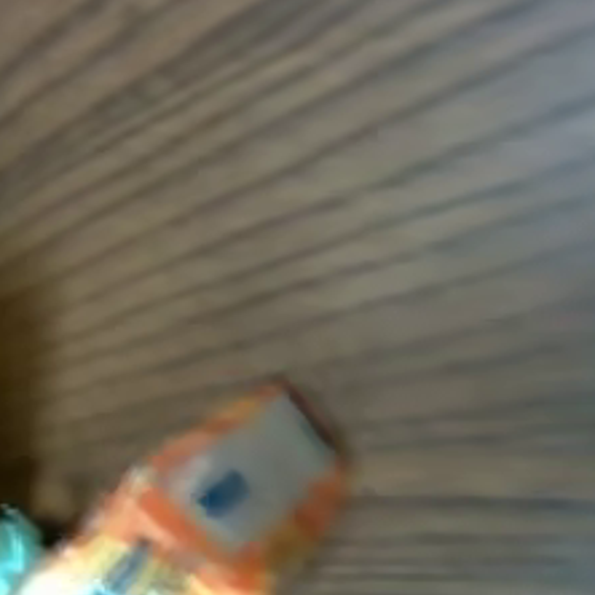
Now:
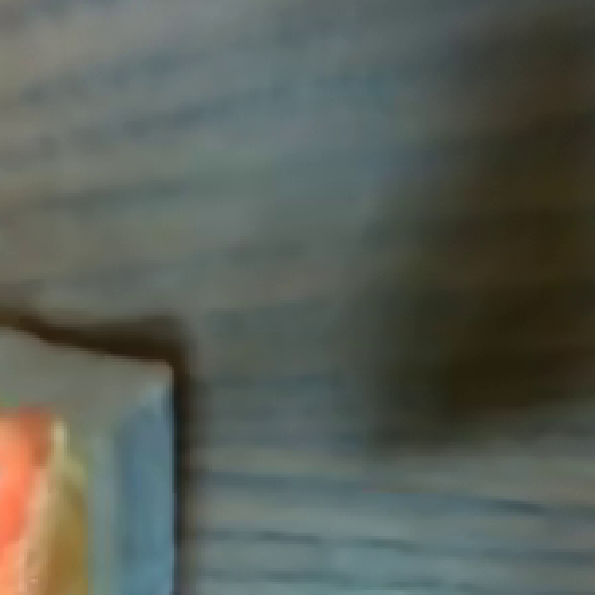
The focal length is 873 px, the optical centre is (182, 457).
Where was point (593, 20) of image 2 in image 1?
out of view
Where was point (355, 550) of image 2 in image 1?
out of view
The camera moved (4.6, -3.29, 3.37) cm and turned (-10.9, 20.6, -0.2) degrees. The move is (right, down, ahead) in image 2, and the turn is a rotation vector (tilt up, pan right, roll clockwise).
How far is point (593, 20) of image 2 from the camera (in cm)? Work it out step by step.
Same point in image 1: out of view, so can't triangulate
Depth by eye ~ 9.1 cm
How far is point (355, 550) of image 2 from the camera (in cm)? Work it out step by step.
Same point in image 1: out of view, so can't triangulate
Depth by eye ~ 12.4 cm
